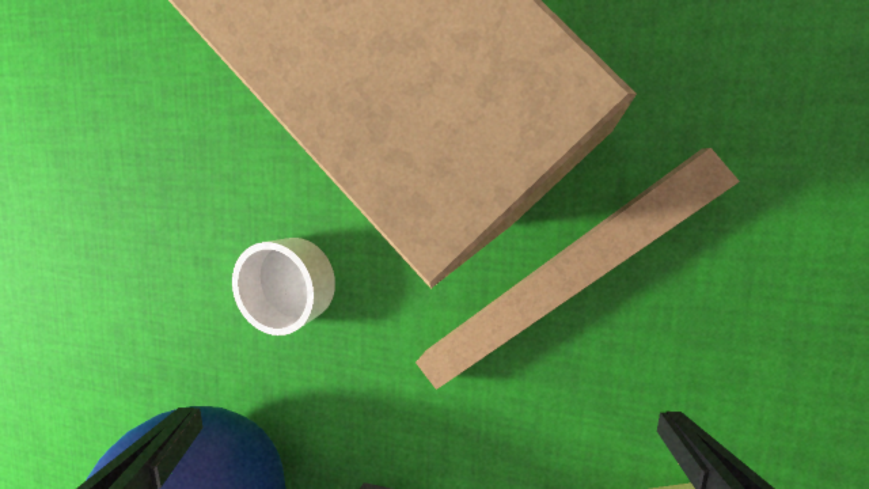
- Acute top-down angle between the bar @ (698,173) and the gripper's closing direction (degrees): 41
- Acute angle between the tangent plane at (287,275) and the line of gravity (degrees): 90
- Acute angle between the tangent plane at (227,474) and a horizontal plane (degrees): 77
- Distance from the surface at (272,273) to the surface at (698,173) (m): 0.14
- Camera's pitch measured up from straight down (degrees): 20
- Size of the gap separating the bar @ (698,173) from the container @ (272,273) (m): 0.04
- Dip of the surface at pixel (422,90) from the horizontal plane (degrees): 0
